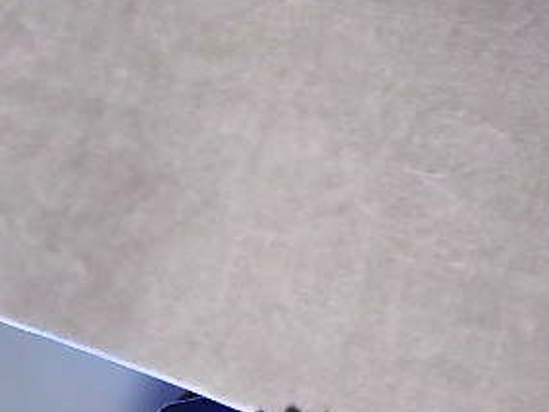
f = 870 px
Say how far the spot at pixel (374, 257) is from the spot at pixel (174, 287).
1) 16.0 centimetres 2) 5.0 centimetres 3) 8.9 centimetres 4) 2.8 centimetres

3)

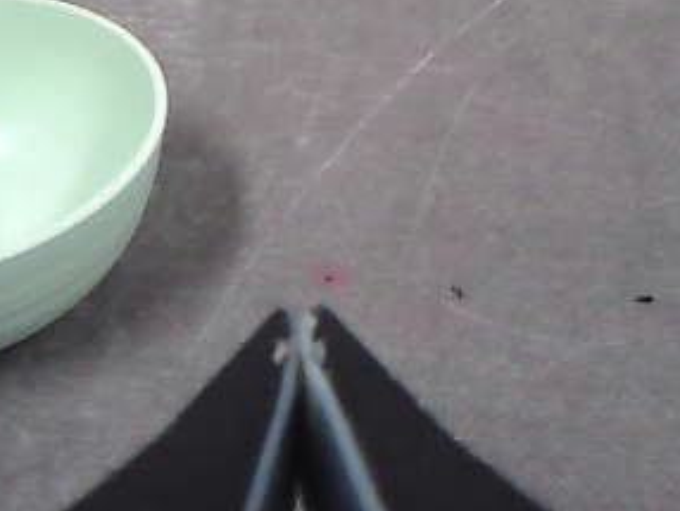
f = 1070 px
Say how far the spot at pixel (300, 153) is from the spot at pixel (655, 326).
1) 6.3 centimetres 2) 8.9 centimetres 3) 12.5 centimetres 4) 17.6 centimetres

3)

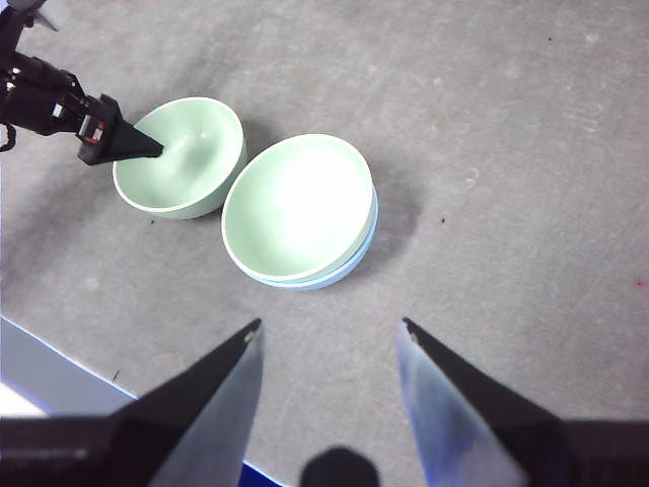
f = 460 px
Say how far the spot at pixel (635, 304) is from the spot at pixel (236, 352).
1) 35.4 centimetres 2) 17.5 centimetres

1)

